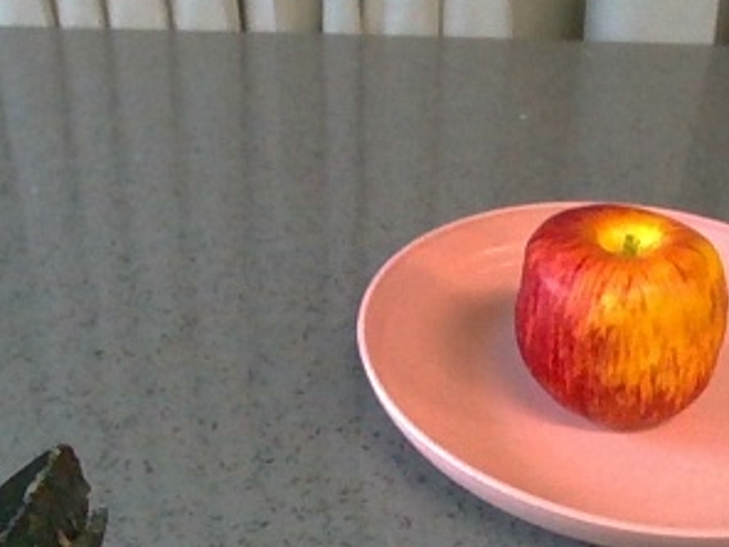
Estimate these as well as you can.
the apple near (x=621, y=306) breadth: 0.065 m
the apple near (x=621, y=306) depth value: 0.296 m
